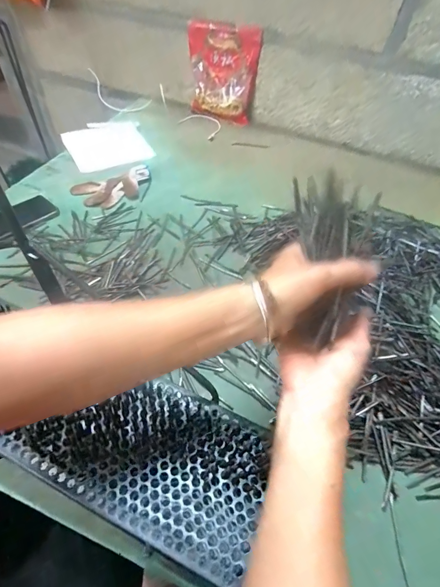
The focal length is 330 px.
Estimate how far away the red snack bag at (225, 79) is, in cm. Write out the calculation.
Opposite edges: (224, 23), (225, 120)
Physical size ≈ 27.5 cm
Size in the image = √((225 - 224)² + (120 - 23)²) = 97 px
Distance = focal length · physical size / size in the image = 330 · 27.5 / 97 = 93.6 cm
